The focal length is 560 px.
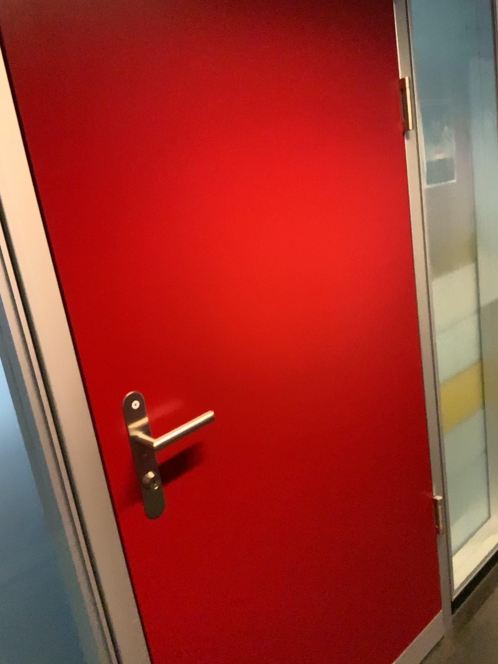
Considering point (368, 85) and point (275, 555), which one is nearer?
point (275, 555)

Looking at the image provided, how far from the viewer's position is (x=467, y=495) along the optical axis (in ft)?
6.51

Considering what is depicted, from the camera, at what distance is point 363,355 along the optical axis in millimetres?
1354

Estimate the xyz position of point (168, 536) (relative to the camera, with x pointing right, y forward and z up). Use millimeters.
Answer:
(-144, 1011, -385)

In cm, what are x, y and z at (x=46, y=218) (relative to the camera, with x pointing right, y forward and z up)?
(-29, 81, 16)

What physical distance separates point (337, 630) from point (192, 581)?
1.76 feet

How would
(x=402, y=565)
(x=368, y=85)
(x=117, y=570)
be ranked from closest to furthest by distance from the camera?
(x=117, y=570) < (x=368, y=85) < (x=402, y=565)

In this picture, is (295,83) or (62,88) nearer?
(62,88)

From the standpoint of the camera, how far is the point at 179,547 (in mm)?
1029

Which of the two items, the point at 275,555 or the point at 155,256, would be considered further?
the point at 275,555

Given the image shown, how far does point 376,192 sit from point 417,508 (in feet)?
2.95

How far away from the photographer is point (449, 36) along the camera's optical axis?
169 centimetres

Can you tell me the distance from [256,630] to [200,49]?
3.79 ft

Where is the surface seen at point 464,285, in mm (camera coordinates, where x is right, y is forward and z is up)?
(714, 1837, 130)

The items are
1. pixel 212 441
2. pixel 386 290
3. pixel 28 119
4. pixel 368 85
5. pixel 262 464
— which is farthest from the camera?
pixel 386 290

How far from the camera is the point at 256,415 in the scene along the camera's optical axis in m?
1.13

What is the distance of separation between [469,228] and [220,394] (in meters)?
1.21

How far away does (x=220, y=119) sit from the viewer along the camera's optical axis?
1.01 metres

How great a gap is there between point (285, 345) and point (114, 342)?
0.40m

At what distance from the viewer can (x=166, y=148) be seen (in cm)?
94

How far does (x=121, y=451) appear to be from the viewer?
36.8 inches

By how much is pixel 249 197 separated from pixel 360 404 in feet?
1.95

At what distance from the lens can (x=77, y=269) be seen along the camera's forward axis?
85 cm
